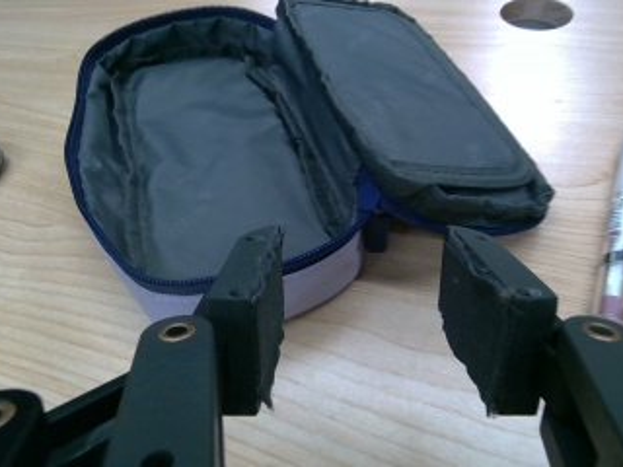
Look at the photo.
Prompt: I need to know: is the point at <207, 209> nearer the camera than the point at <347, 397> is?
Response: No

Prompt: Of the point at <283, 82> and the point at <217, 236>, which sits deeper in the scene?
Response: The point at <283, 82>

Prompt: is the point at <565, 158> nearer to camera compared to the point at <88, 417>
Response: No

Prompt: Along the viewing direction, how far away is the point at <271, 143>? No need to be exact.
Response: Around 23 centimetres

Prompt: How far would I have to move to get from the point at <347, 397> to the point at <565, 158> in a straight line? No need to be exact.
Response: Around 16 centimetres

Prompt: Compute the norm of the vector from the point at <271, 143> to the point at <283, 82>. No need to be exact.
Response: Around 6 centimetres

Prompt: I need the actual distance from the point at <207, 209> to the point at <217, 236>, not the on-screen one. No need to be exact.
Response: Around 2 centimetres

